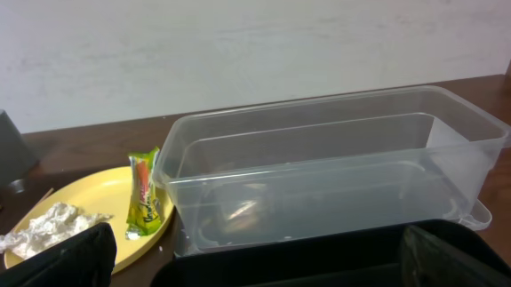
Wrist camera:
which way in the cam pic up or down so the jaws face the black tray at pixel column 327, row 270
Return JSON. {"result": "down"}
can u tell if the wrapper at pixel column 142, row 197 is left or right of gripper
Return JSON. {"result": "left"}
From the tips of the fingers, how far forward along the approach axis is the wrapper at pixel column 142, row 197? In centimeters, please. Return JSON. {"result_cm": 21.9}
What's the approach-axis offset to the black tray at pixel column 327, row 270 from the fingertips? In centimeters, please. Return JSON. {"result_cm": 11.8}
